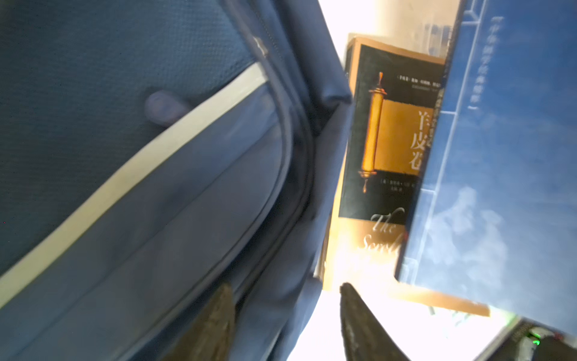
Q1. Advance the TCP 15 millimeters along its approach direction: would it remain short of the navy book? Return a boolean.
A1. true

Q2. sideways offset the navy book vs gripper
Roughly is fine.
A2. To be in line with the navy book, the fingertips should slide 134 millimeters to the right.

